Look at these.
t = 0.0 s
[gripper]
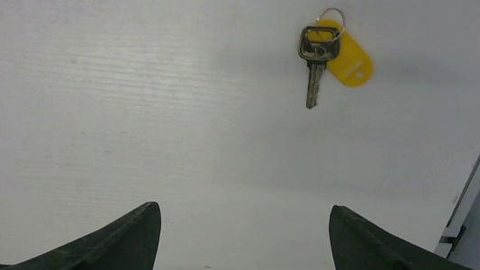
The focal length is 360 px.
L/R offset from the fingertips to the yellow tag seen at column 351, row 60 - 7 centimetres right
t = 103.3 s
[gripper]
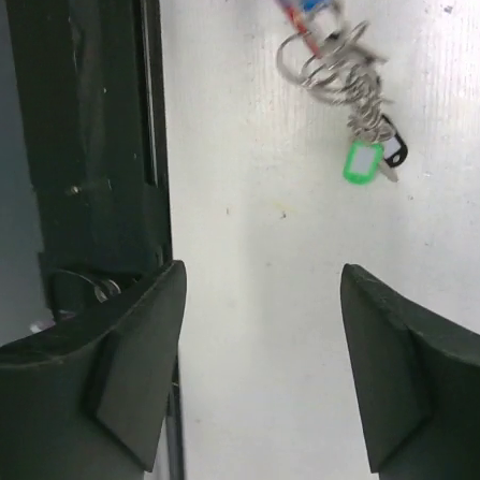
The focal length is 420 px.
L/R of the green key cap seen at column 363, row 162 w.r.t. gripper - right
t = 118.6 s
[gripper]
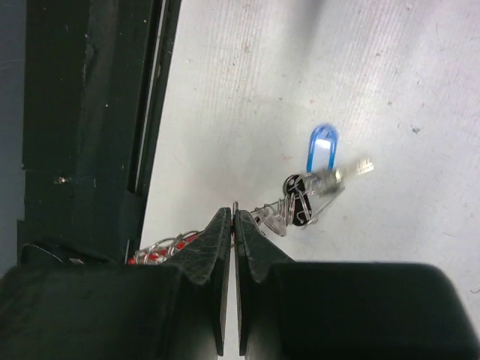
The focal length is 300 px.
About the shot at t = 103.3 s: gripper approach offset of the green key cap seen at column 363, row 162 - 16 centimetres
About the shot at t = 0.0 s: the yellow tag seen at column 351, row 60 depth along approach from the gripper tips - 11 centimetres
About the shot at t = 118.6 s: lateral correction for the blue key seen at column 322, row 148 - right
